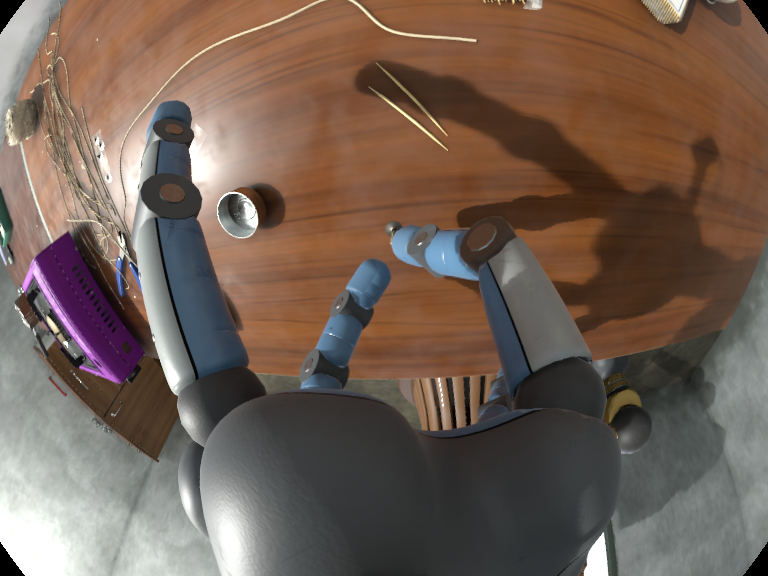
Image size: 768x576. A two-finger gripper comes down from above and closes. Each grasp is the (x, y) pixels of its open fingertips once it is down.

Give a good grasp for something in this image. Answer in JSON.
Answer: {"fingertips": [[216, 176], [254, 251]]}

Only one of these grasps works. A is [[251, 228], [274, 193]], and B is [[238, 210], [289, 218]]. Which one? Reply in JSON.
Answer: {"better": "B", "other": "blocked"}

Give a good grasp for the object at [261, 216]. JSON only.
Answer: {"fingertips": [[246, 209], [271, 193]]}

